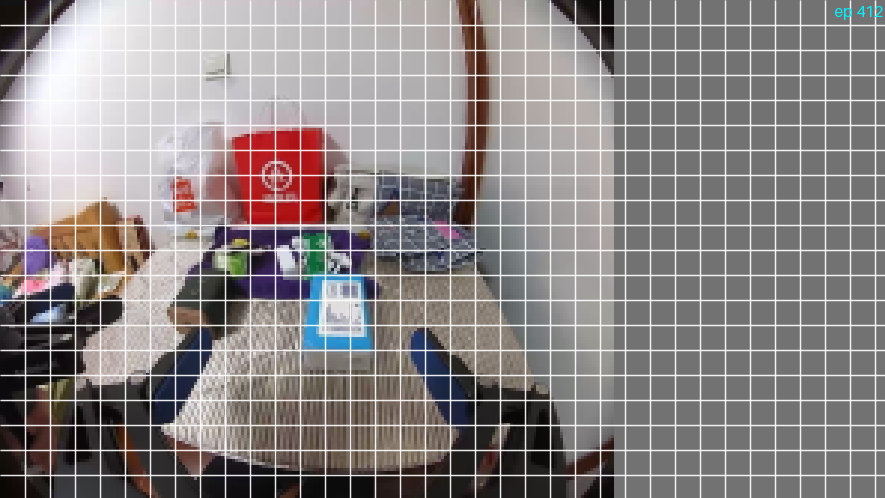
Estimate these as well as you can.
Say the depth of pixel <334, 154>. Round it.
67 cm
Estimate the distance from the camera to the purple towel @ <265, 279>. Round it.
43 cm
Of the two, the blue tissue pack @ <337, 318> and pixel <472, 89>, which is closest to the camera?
The blue tissue pack @ <337, 318>
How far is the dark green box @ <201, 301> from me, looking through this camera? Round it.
35 cm
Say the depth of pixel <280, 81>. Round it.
55 cm
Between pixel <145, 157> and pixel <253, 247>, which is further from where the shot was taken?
Pixel <145, 157>
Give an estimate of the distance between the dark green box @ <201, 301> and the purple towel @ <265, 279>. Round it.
13 cm
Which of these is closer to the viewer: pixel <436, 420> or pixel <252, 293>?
Pixel <436, 420>
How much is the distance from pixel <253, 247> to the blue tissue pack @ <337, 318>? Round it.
29 cm
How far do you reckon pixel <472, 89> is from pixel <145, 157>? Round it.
117 cm
